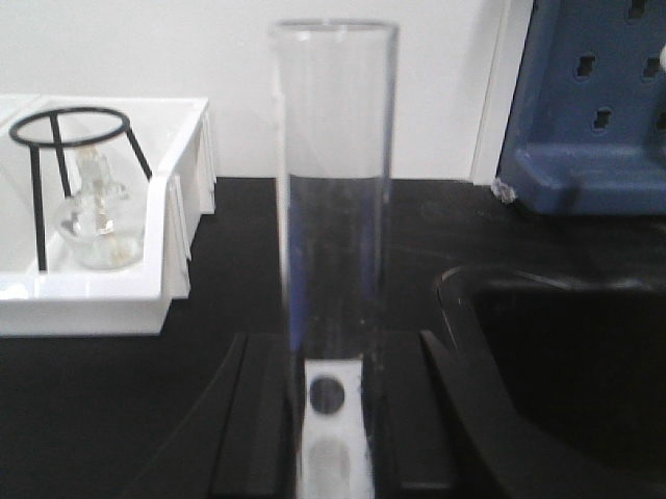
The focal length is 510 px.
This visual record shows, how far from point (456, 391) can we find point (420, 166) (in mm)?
538

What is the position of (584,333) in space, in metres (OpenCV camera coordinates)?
(0.219, 0.086, 0.451)

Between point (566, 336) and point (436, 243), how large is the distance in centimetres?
13.7

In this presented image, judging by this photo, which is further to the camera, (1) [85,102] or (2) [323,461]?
(1) [85,102]

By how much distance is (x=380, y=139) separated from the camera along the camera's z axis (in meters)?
0.08

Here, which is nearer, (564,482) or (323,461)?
(564,482)

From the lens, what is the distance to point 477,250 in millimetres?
482

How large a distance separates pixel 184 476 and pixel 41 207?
0.36 meters

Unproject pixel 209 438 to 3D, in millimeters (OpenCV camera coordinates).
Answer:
(-19, 31, 78)

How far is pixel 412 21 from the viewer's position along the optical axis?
0.52 m

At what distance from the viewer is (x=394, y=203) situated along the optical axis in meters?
0.56

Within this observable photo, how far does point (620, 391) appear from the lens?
0.49 meters

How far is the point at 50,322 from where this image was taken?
0.37 m

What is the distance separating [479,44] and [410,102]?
0.294ft

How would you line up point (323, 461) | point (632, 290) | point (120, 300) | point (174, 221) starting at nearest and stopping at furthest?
1. point (323, 461)
2. point (120, 300)
3. point (174, 221)
4. point (632, 290)

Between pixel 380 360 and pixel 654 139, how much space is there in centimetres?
58.8

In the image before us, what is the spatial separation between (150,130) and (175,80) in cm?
8.4

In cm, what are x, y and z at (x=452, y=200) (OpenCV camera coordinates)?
(13.1, -3.8, 56.8)

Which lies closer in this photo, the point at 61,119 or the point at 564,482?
the point at 564,482

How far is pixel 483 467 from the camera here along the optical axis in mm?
68

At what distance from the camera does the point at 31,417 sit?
12.44 inches

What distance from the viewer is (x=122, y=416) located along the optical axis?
1.044 ft

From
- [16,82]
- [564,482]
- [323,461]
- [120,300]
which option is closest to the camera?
[564,482]
